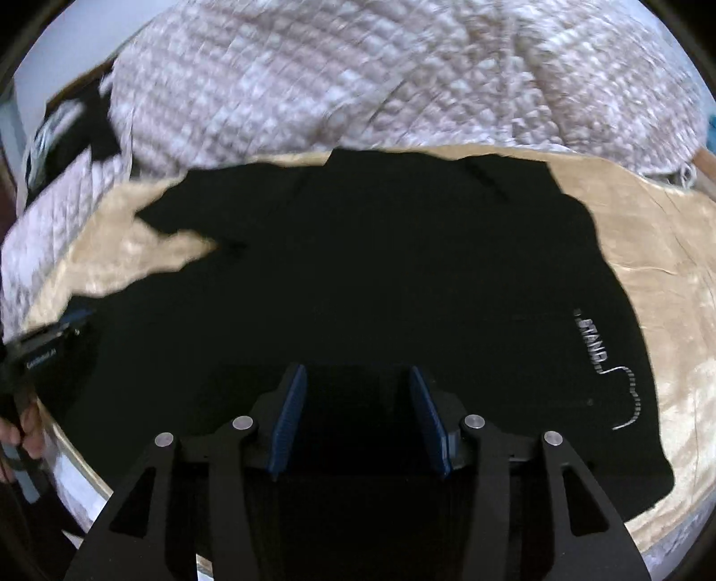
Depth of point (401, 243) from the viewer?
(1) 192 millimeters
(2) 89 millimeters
1
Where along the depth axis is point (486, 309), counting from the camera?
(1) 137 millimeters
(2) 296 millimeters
1
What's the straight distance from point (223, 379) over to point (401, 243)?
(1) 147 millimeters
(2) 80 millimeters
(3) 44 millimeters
1
